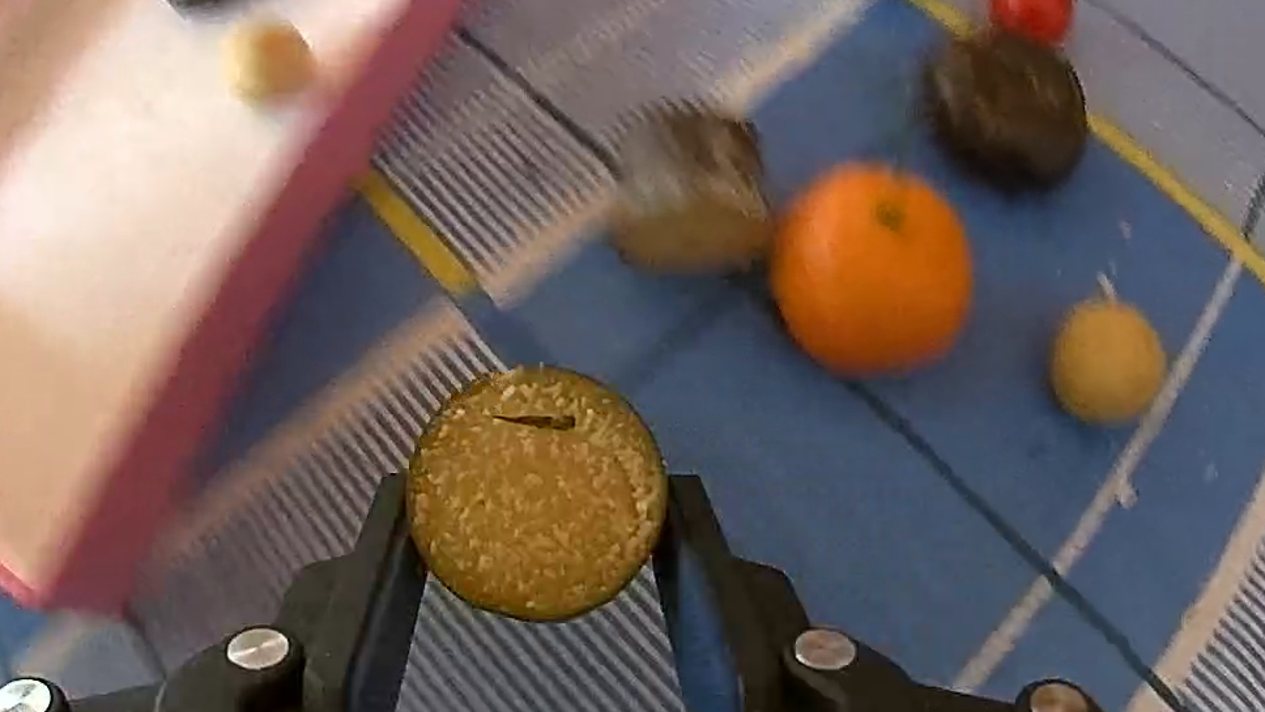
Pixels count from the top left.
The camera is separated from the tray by 19 centimetres.
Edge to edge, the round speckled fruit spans 3 centimetres.
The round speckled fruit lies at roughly 10 centimetres from the camera.
